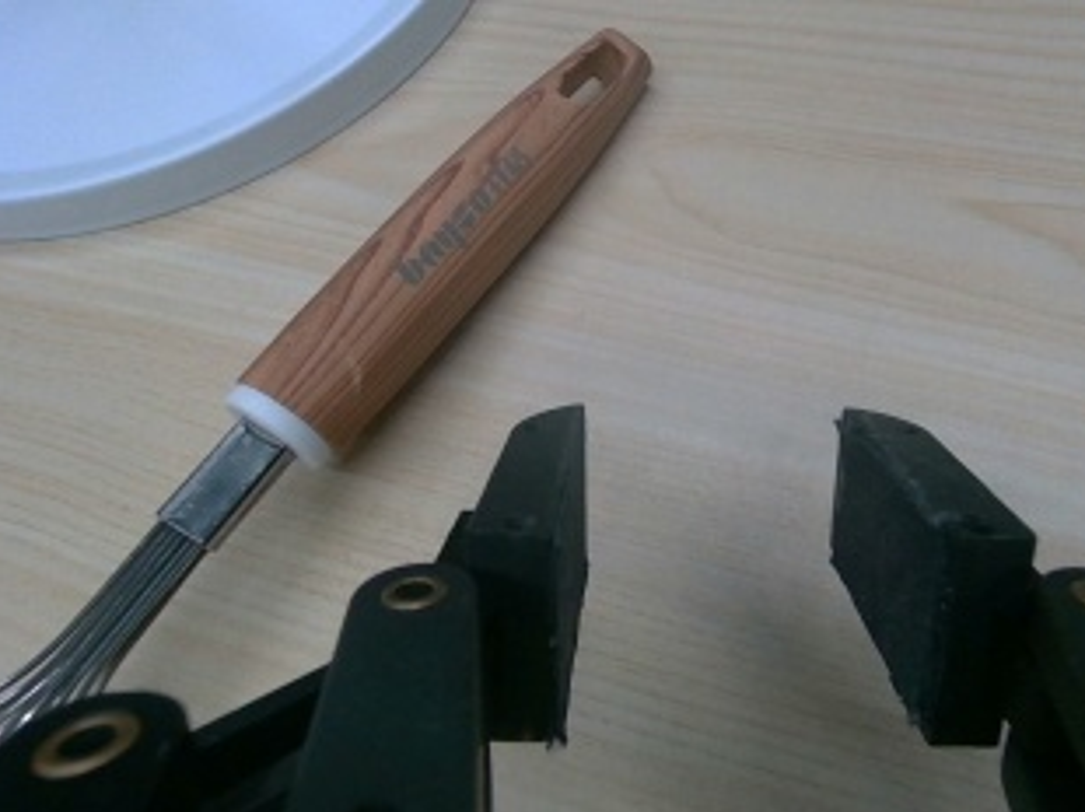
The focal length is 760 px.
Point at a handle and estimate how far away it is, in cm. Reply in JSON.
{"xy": [376, 320], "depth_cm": 13.7}
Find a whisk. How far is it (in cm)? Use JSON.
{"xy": [334, 365], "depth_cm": 13.3}
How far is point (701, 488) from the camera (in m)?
0.136
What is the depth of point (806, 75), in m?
0.184
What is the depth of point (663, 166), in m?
0.174
